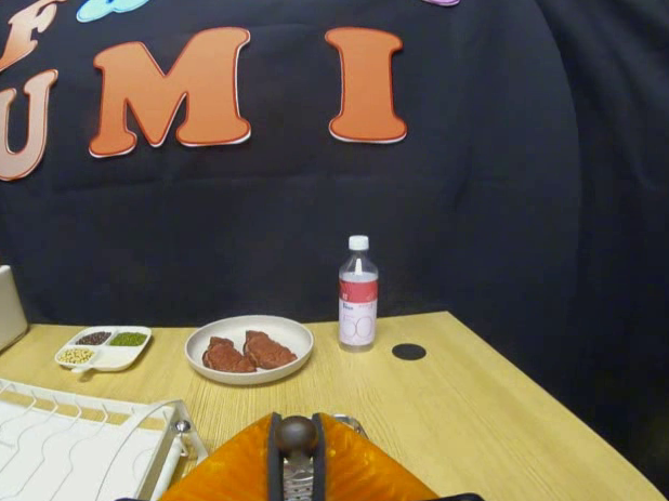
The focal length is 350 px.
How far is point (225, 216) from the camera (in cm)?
63.0
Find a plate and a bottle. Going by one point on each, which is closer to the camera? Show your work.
Plate: pixel (286, 331), depth ≈ 55.6 cm
Bottle: pixel (357, 275), depth ≈ 48.9 cm
Compare the depths: 48.9 < 55.6
Closer: bottle
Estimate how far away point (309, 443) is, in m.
0.11
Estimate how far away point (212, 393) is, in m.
0.41
